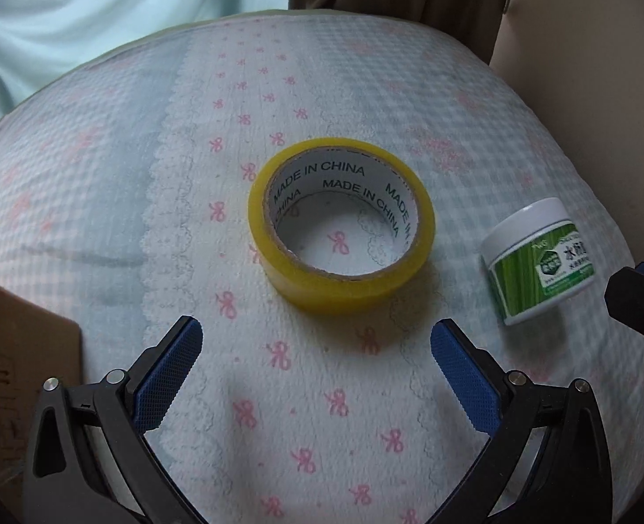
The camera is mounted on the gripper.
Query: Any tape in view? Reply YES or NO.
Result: YES
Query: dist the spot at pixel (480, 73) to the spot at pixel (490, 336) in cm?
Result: 39.9
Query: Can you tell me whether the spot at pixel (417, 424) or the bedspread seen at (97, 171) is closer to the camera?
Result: spot at pixel (417, 424)
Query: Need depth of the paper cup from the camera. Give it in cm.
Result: paper cup not visible
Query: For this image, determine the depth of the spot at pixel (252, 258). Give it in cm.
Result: 15.0
